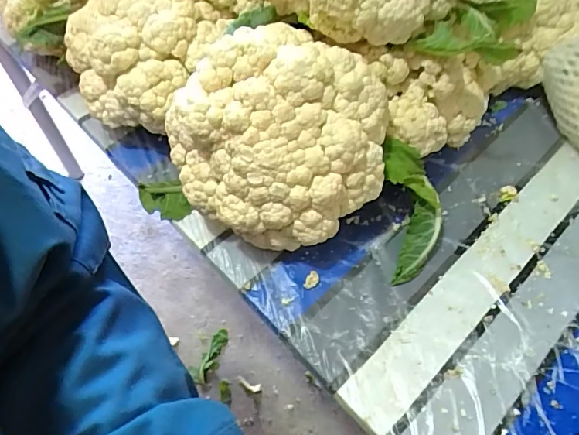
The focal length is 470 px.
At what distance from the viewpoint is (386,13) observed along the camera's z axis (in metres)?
0.364

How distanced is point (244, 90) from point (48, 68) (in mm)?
337

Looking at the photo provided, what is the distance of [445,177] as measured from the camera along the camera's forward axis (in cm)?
48.9

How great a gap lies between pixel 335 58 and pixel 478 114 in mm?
172

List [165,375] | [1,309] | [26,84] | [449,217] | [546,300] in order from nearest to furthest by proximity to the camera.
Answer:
[1,309]
[165,375]
[546,300]
[449,217]
[26,84]

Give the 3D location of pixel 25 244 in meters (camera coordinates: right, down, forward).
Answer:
(-0.146, 0.015, 0.257)

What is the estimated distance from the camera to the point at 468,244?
17.77 inches

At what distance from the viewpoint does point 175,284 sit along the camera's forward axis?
0.866 metres

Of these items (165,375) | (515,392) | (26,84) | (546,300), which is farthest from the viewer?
(26,84)

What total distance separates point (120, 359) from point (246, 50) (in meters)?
0.240

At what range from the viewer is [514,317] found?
0.410m

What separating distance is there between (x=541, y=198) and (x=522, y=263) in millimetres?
81

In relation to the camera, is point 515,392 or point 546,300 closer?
point 515,392

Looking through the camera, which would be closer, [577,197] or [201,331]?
[577,197]

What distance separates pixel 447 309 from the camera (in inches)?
16.33

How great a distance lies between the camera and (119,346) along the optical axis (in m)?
0.317

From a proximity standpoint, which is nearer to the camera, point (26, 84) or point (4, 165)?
point (4, 165)

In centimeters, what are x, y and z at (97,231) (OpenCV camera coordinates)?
(-14.7, 1.0, 35.8)

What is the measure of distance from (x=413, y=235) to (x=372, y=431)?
6.76 inches

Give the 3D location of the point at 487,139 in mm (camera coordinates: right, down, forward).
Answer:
(219, -86, 518)

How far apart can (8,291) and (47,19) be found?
0.345m

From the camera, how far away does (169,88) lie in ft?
1.393

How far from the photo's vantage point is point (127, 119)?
1.500 feet
